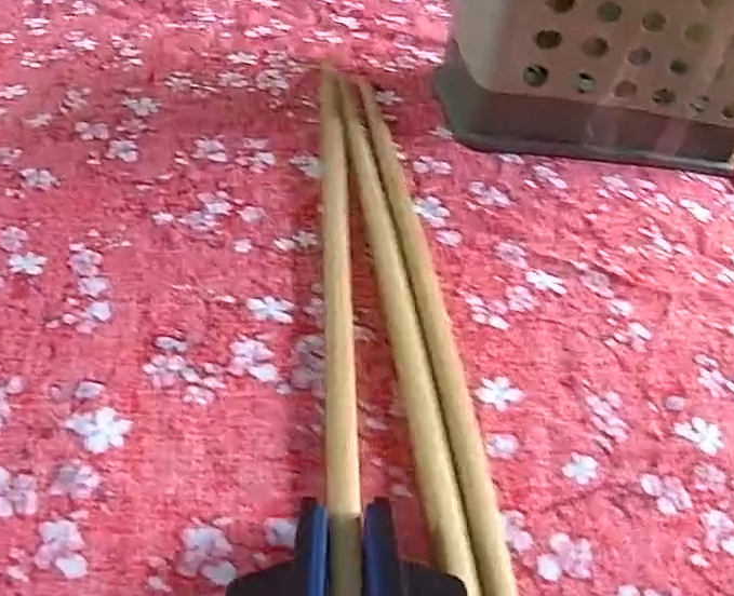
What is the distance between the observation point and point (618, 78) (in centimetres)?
21.6

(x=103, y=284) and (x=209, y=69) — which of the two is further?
(x=209, y=69)

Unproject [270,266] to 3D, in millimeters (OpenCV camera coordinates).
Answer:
(-26, -9, 176)

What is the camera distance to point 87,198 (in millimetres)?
187

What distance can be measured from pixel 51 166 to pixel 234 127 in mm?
63

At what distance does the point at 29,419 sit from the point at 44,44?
192mm

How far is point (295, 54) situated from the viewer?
26.0 centimetres

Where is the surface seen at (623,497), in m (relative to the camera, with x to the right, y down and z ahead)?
(0.061, 0.046, 0.143)

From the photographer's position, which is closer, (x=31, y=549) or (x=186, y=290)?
(x=31, y=549)

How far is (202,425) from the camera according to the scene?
141 millimetres

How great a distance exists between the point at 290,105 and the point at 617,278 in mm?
128

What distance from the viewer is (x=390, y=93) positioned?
0.248m

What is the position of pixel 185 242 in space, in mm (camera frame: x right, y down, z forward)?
(-50, -16, 178)

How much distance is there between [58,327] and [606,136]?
198 millimetres

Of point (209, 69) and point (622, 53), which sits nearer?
point (622, 53)

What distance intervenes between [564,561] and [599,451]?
31 millimetres

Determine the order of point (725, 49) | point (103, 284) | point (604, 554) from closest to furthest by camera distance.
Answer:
point (604, 554), point (103, 284), point (725, 49)

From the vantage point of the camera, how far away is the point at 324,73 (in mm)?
251

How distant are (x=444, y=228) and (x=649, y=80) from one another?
10.0cm

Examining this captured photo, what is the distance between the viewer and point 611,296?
0.188m

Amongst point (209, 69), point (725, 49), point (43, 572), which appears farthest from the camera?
point (209, 69)

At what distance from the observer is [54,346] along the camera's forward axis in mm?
148

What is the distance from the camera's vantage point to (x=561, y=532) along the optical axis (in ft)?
0.443
